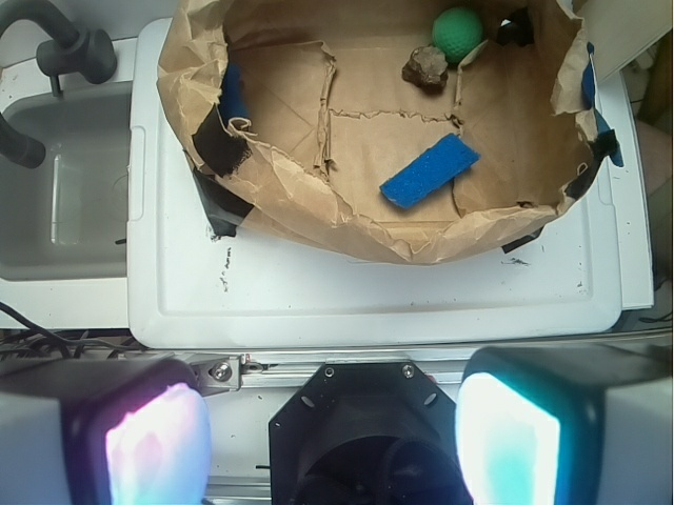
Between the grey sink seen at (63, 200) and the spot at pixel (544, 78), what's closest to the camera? the spot at pixel (544, 78)
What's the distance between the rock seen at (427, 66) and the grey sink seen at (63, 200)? 15.1 inches
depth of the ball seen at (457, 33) 10.3 inches
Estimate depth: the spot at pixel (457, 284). 11.0 inches
